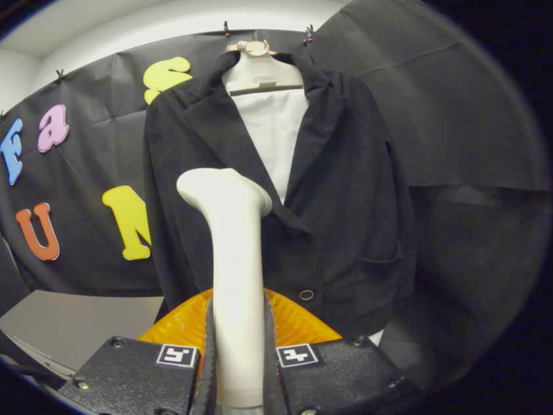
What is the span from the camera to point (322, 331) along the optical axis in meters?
0.08

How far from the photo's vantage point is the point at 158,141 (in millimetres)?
274

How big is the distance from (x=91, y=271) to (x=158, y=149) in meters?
0.75

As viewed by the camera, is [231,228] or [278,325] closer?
[278,325]

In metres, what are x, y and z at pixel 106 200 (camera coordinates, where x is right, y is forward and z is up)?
(-0.563, 0.540, 0.025)

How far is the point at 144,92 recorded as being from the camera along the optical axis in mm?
511

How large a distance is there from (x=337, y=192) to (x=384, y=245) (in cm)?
13.2

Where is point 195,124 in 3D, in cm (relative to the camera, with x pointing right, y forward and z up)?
(-10.4, 24.9, 12.9)

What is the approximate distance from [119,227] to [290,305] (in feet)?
2.32

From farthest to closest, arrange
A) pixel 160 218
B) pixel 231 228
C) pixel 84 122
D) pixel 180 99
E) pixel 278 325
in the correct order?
pixel 84 122 > pixel 160 218 > pixel 180 99 > pixel 231 228 > pixel 278 325

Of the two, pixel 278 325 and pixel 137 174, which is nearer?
pixel 278 325

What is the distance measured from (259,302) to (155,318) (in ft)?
1.21

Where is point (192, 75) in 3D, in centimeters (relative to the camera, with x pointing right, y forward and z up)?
(-26.8, 55.5, 53.3)

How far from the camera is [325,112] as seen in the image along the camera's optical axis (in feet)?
0.93

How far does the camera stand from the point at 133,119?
0.52m

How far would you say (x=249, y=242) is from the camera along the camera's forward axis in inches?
5.19

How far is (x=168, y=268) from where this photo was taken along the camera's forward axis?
12.32 inches

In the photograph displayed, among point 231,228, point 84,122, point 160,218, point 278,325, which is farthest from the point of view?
point 84,122

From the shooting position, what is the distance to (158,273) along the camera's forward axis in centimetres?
31.3

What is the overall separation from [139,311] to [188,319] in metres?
0.39

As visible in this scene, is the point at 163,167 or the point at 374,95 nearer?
the point at 163,167

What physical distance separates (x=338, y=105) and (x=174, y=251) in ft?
1.25

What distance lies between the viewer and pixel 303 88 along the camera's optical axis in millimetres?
296
